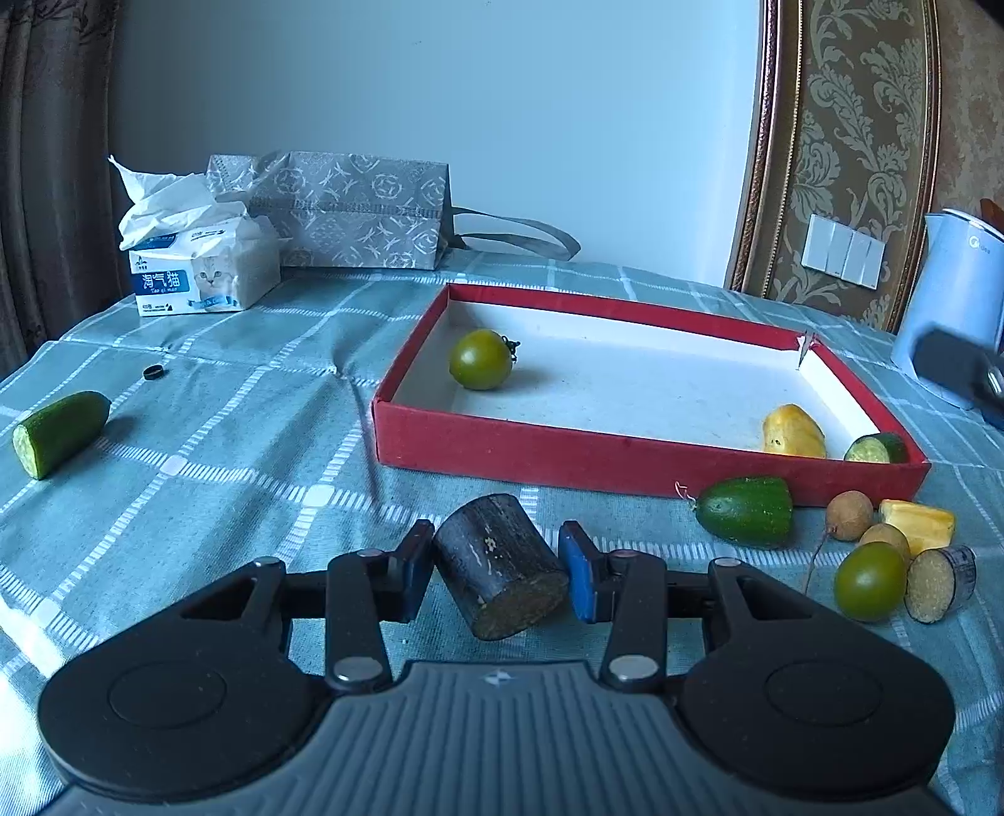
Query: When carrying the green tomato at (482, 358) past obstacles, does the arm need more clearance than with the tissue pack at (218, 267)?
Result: No
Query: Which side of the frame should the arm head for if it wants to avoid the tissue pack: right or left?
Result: Right
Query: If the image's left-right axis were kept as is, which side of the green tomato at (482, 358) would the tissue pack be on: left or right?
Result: Left
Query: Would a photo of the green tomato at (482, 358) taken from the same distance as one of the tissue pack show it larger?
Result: No
